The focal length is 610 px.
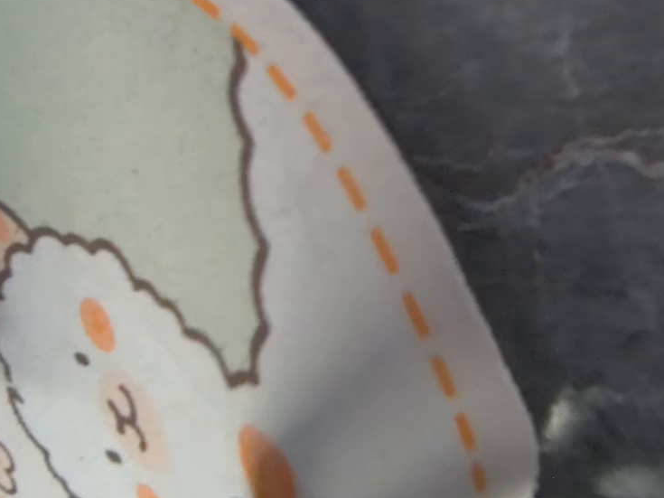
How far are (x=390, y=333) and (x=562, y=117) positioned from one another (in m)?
0.039

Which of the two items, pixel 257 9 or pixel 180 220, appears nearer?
pixel 257 9

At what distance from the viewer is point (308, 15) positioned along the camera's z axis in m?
0.079

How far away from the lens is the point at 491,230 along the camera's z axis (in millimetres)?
79

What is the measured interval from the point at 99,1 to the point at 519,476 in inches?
3.62

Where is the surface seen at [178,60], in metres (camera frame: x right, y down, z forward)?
(-0.022, -0.026, 0.090)

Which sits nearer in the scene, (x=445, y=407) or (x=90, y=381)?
(x=445, y=407)

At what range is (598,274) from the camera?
7.4cm

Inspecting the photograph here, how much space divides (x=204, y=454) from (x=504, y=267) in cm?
7.3

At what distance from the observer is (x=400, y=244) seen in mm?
85

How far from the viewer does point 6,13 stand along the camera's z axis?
10.3 cm

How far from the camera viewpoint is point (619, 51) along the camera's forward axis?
63 millimetres

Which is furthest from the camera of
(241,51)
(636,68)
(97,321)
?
(97,321)

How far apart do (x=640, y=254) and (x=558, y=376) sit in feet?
0.066

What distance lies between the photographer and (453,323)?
0.086 m

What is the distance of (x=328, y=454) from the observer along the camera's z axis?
107 mm

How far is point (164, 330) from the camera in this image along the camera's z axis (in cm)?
11.5

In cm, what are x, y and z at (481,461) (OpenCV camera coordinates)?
(2.3, 2.9, 9.3)

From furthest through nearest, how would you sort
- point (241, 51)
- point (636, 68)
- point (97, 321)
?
point (97, 321), point (241, 51), point (636, 68)

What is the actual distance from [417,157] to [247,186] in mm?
28

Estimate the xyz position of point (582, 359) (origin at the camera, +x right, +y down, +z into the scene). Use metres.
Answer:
(0.034, 0.013, 0.080)

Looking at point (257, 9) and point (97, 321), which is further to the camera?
point (97, 321)

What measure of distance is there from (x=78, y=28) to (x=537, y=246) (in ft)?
0.251
